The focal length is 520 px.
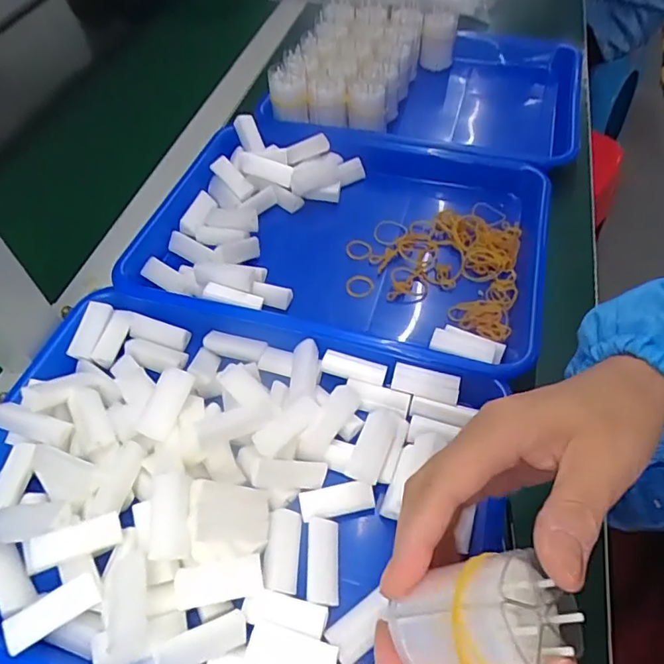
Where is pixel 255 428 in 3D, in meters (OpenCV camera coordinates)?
(-0.048, 0.060, 0.322)

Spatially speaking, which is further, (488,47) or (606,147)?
(606,147)

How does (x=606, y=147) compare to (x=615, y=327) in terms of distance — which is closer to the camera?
(x=615, y=327)

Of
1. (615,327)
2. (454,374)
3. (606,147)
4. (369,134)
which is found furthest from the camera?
(606,147)

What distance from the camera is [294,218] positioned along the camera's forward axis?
0.496 meters

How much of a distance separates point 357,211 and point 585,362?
28.4cm

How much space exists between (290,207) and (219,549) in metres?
0.313

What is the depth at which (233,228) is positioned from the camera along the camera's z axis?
45.5 cm

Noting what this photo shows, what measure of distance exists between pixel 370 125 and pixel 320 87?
0.065m

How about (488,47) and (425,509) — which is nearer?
(425,509)

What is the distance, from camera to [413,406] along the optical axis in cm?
35.5

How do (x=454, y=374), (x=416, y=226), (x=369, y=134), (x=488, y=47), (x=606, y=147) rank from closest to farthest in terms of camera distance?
1. (x=454, y=374)
2. (x=416, y=226)
3. (x=369, y=134)
4. (x=488, y=47)
5. (x=606, y=147)

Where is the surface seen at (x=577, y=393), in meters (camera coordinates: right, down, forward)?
(0.111, 0.028, 0.236)

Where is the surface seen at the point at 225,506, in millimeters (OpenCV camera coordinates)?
(-61, 99, 296)

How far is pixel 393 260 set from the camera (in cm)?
44.9

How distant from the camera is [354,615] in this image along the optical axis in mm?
283

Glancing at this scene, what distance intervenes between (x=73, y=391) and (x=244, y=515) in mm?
149

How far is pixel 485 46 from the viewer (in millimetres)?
659

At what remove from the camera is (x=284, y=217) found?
0.492 meters

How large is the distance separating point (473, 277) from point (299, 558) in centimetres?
26.3

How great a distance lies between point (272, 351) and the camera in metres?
0.387

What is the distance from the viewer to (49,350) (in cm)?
37.6

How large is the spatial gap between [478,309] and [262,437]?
7.80 inches
